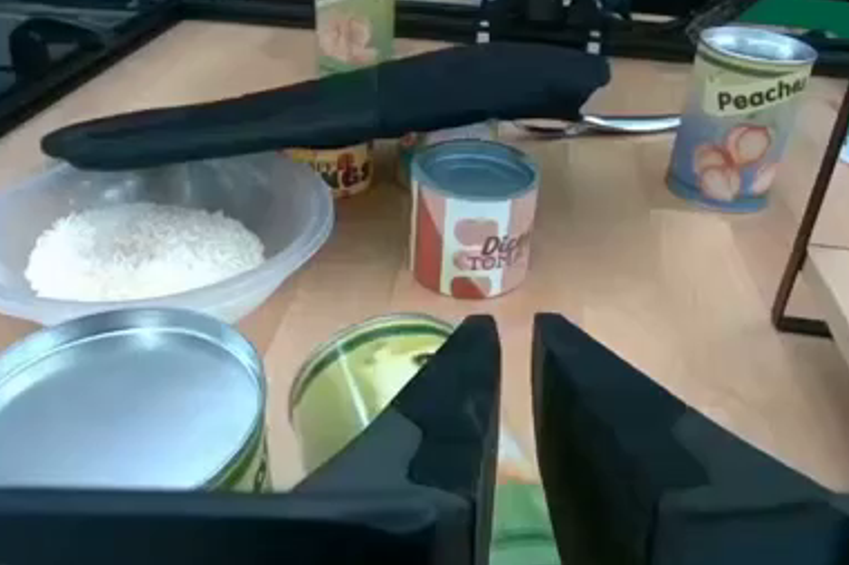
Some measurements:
1. Can you estimate how wide the tomato can located at <472, 175> actually is, in meters? Round it. Answer in a sentence.
The breadth of the tomato can located at <472, 175> is about 0.06 m.
